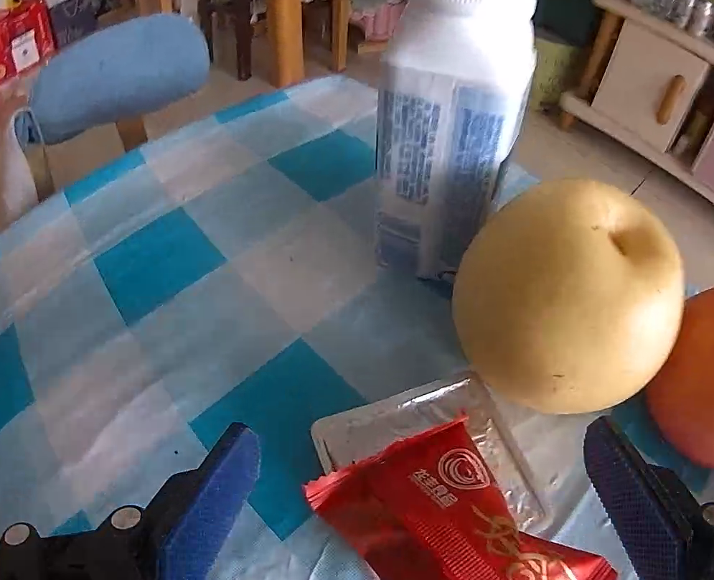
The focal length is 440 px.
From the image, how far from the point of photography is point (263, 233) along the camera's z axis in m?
0.21

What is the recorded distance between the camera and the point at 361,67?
1379 millimetres

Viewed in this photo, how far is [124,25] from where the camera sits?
454mm

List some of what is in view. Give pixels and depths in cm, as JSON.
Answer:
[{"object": "red wrapper", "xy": [463, 555], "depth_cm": 9.0}]

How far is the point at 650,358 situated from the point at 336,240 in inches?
5.70

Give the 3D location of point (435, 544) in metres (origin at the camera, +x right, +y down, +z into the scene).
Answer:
(0.017, 0.062, 0.094)

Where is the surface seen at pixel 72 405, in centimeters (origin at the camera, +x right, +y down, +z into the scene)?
(-12.2, 4.6, 15.3)

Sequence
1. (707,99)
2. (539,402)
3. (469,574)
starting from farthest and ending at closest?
(707,99), (539,402), (469,574)

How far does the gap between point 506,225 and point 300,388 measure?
0.305 feet

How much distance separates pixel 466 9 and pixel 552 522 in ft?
0.54

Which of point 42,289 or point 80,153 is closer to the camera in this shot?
point 42,289

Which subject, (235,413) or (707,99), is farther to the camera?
(707,99)

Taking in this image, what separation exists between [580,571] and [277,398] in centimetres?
11.6

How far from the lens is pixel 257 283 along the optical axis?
19.2cm

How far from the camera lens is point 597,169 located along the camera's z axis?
1.01 meters

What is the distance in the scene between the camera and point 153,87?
0.52m

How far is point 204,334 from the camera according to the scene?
6.91 inches

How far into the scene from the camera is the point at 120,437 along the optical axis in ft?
0.48
